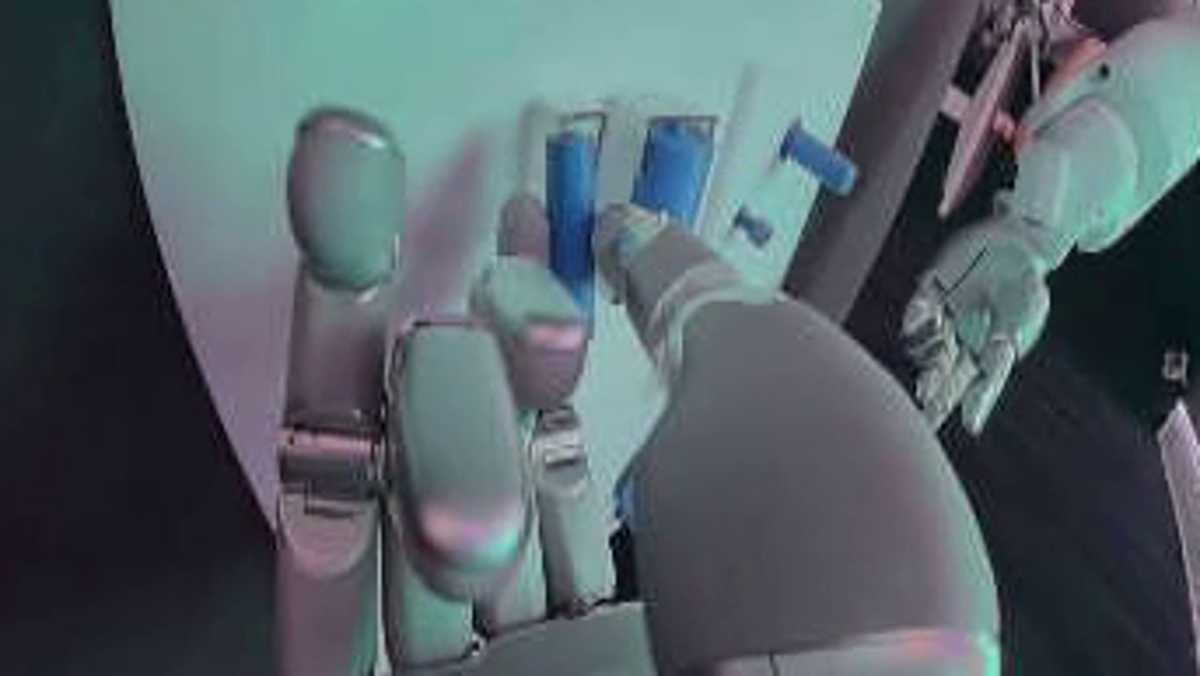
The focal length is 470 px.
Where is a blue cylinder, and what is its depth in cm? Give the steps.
Location: (673, 173)
Opposite edges: (640, 161), (708, 178)
Size in the image = √((708 - 640)² + (178 - 161)²) = 70 px
Physical size ≈ 2.6 cm
Depth = focal length × physical size / size in the image = 470 × 2.6 / 70 = 17.5 cm
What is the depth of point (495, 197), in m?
0.157
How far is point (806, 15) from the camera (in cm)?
22.4
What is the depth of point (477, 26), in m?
0.121
